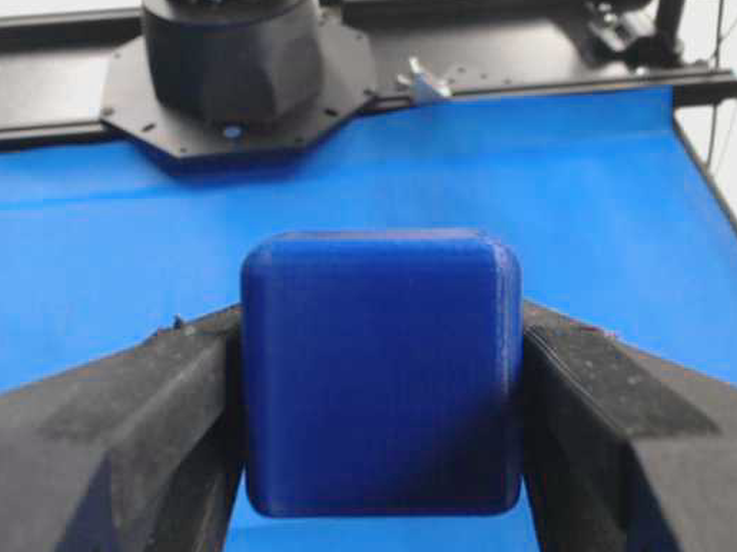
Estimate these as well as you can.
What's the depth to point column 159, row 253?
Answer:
580 millimeters.
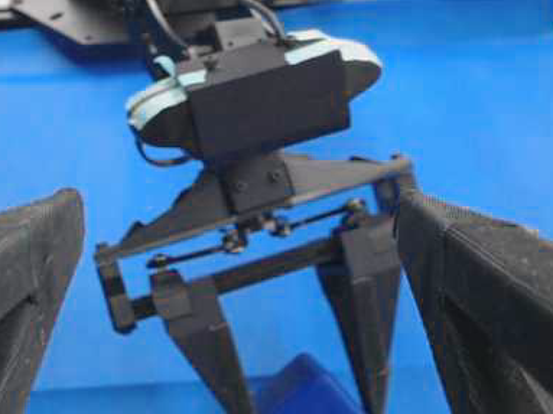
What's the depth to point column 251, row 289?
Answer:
524 millimeters.
